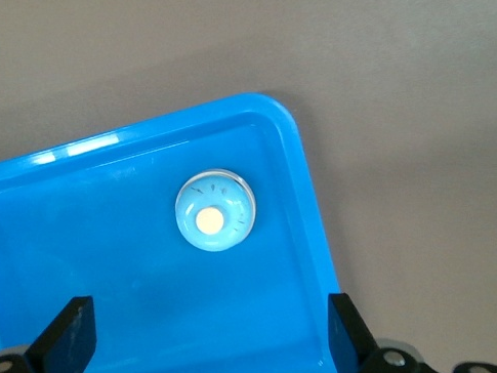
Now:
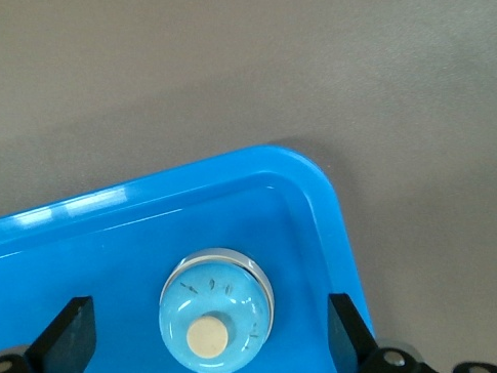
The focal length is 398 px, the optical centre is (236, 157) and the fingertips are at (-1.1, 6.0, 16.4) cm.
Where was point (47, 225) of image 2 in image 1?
[89, 152]
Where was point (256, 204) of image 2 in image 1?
[243, 138]
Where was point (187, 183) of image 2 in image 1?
[195, 119]
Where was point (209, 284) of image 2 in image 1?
[211, 188]
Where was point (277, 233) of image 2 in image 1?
[258, 158]
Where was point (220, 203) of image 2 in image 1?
[218, 137]
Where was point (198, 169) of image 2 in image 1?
[203, 109]
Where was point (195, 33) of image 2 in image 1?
[200, 13]
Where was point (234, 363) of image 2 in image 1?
[227, 240]
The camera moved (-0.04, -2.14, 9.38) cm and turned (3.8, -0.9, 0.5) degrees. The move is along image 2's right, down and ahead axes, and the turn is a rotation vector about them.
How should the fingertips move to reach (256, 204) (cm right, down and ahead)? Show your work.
Match in image 1: (243, 138)
Lens distortion: small
With the camera's turn undone = (243, 138) rotated by (-3.8, 0.9, -0.5) degrees = (249, 164)
Shift in y = 164 - 204 = -40 px
Pixels from centre = 164 - 157 = 7 px
Depth = (focal length · move down - pixels from centre · move ahead) / shift = (398 · (-2.14) - 7 · 9.38) / (-40) = (-851.72 - 65.66) / (-40) = -917.38 / (-40) = 22.9 cm
Right of the camera = (x - centre x) · depth / focal length = (256 - 236) · 22.9 / 398 = 1.2 cm
Down from the camera = (y - centre y) · depth / focal length = (204 - 157) · 22.9 / 398 = 2.7 cm
From the fingertips = (right, down, depth) - fingertips = (1.2, 2.7, 22.9) - (-1.1, 6.0, 16.4) = (2.3, -3.3, 6.5) cm
Would closing now pinch that exact spot? no
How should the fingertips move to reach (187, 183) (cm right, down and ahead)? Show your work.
Match in image 1: (195, 119)
Lens distortion: small
With the camera's turn undone = (195, 119) rotated by (-3.8, 0.9, -0.5) degrees = (201, 146)
Shift in y = 146 - 183 = -37 px
Pixels from centre = 146 - 157 = -11 px
Depth = (focal length · move down - pixels from centre · move ahead) / shift = (398 · (-2.14) - (-11) · 9.38) / (-37) = (-851.72 - (-103.18)) / (-37) = -748.54 / (-37) = 20.2 cm
Right of the camera = (x - centre x) · depth / focal length = (187 - 236) · 20.2 / 398 = -2.5 cm
Down from the camera = (y - centre y) · depth / focal length = (183 - 157) · 20.2 / 398 = 1.3 cm
From the fingertips = (right, down, depth) - fingertips = (-2.5, 1.3, 20.2) - (-1.1, 6.0, 16.4) = (-1.4, -4.7, 3.8) cm
Would closing now pinch that exact spot? no
